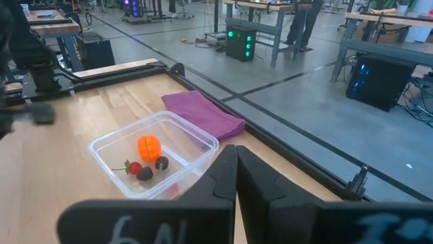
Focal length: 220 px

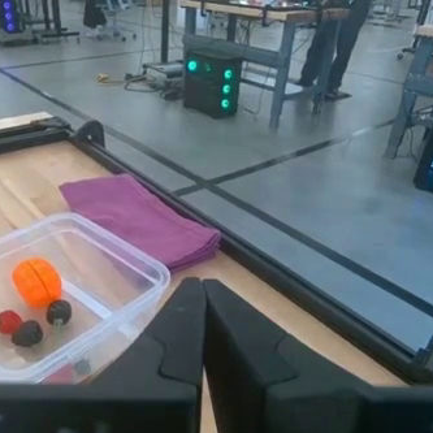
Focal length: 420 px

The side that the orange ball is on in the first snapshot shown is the left.
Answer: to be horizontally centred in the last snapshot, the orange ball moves right.
